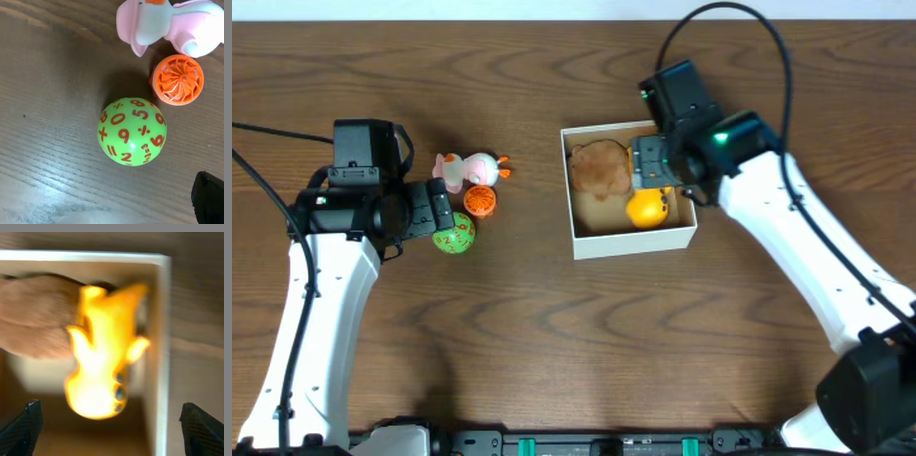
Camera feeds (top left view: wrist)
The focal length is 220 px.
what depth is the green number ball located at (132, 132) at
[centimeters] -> approx. 18.2 centimeters
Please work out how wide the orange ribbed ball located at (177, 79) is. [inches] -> approx. 2.0 inches
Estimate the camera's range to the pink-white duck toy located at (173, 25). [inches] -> approx. 7.9 inches
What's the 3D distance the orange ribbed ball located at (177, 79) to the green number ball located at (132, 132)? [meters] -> approx. 0.081 meters
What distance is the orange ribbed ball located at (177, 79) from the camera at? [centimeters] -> approx. 21.8 centimeters
